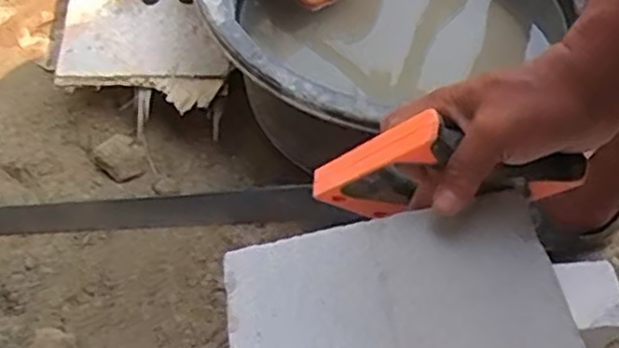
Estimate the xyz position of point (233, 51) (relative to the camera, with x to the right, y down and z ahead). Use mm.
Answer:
(-79, -127, 741)

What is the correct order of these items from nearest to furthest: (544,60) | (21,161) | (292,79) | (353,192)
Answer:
1. (544,60)
2. (353,192)
3. (292,79)
4. (21,161)

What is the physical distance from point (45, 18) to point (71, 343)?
55.5 cm

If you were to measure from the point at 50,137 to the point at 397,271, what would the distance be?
682mm

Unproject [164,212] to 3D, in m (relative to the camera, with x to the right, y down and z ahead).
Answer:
(-0.113, 0.030, 0.552)

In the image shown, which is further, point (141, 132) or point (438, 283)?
point (141, 132)

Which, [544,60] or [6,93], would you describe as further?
[6,93]

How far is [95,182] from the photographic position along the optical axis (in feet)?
3.054

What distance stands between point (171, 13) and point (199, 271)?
363 millimetres

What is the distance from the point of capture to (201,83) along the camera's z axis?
3.046 ft

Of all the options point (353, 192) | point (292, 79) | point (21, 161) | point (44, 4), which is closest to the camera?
point (353, 192)

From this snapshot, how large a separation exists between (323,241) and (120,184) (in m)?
0.536

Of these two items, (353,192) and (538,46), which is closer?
(353,192)

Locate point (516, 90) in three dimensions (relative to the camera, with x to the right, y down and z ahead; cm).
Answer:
(11.5, -4.6, 39.4)

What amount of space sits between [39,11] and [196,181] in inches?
16.23

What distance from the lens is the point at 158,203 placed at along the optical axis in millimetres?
547

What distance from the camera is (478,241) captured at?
43.8 centimetres

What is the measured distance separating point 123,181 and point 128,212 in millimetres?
381

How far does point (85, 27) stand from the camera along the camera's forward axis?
94.7 centimetres

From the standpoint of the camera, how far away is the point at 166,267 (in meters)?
0.857

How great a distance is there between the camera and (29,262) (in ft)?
2.807

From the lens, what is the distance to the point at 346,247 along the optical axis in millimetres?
452

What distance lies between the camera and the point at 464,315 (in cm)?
40.9
